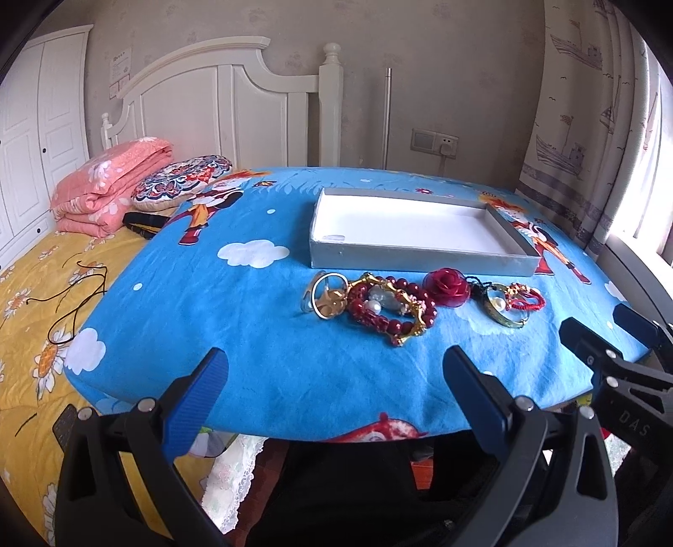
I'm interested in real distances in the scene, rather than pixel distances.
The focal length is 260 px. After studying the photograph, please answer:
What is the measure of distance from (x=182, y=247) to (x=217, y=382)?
278 mm

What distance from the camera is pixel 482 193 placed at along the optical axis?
1.803ft

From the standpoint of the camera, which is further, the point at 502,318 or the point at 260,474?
the point at 260,474

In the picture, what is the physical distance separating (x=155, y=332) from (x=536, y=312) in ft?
1.29

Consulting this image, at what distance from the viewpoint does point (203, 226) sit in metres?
0.36

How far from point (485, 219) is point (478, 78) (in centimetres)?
70.0

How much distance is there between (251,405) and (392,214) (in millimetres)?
324

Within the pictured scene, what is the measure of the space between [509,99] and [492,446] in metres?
1.09

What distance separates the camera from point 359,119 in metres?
0.83

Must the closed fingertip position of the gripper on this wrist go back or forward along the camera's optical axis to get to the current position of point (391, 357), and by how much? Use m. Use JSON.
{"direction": "forward", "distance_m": 0.060}

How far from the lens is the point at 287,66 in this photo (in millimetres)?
742

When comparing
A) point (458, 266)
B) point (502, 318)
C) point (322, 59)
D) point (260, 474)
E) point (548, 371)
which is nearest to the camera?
point (548, 371)

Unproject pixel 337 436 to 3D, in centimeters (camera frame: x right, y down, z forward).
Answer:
(0.1, 10.2, 14.3)

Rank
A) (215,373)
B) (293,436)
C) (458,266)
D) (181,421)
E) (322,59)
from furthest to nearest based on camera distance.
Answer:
(322,59)
(458,266)
(293,436)
(215,373)
(181,421)

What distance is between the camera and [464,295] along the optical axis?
0.23m

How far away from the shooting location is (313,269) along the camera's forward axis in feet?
0.91

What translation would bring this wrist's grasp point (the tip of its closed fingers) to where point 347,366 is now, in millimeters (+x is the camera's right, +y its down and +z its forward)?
(9, 31, 54)

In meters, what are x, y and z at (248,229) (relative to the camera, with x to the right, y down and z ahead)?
(-0.123, -0.067, 0.347)

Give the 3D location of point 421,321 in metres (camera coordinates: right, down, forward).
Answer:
(0.066, 0.034, 0.192)

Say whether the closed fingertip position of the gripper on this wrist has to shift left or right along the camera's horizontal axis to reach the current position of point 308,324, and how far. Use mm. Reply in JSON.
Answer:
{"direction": "left", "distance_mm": 23}

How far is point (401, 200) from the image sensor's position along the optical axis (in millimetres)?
395

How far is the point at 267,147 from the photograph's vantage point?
3.019 feet

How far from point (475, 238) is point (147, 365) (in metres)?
0.43

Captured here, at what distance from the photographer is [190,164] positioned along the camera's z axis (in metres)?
0.76

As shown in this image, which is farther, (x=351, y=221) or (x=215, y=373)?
(x=351, y=221)

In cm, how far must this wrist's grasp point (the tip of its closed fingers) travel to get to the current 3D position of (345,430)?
6.5

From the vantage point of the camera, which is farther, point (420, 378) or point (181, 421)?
point (420, 378)
